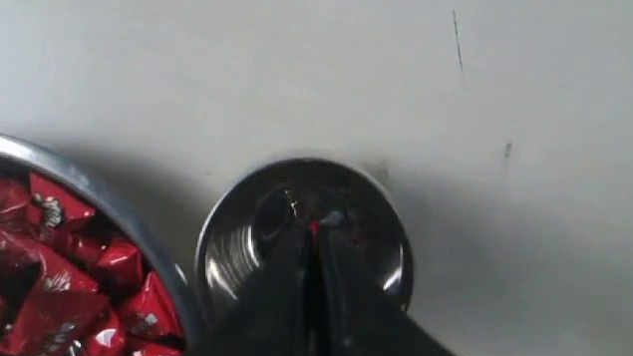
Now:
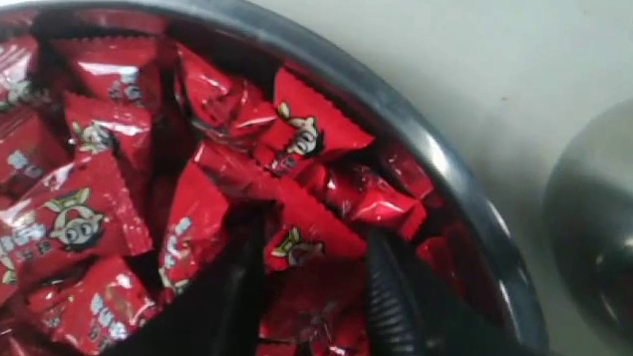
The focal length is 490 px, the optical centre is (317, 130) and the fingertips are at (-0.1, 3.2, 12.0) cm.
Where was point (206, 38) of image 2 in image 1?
out of view
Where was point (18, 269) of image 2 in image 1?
out of view
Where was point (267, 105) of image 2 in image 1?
[26, 195]
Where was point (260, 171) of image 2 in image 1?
[33, 242]
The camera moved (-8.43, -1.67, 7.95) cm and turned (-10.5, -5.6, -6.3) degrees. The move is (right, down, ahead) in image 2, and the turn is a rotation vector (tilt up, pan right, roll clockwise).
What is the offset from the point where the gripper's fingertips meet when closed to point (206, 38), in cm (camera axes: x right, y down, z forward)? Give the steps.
Same point in image 1: out of view, so can't triangulate
Depth ≈ 12.5 cm
Right of the camera = (x - centre x) · depth / focal length = (206 - 317) · 12.5 / 490 = -2.8 cm
Down from the camera = (y - centre y) · depth / focal length = (38 - 130) · 12.5 / 490 = -2.3 cm
From the fingertips = (right, down, depth) - fingertips = (-2.8, -2.3, 12.5) - (-0.1, 3.2, 12.0) = (-2.7, -5.5, 0.5) cm
Is that point where the fingertips would close? no
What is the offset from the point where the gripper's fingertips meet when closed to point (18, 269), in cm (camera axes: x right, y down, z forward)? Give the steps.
Same point in image 1: out of view, so can't triangulate
Depth ≈ 13.1 cm
Right of the camera = (x - centre x) · depth / focal length = (18 - 317) · 13.1 / 490 = -8.0 cm
Down from the camera = (y - centre y) · depth / focal length = (269 - 130) · 13.1 / 490 = 3.7 cm
From the fingertips = (right, down, depth) - fingertips = (-8.0, 3.7, 13.1) - (-0.1, 3.2, 12.0) = (-7.9, 0.5, 1.1) cm
Is that point where the fingertips would close? no
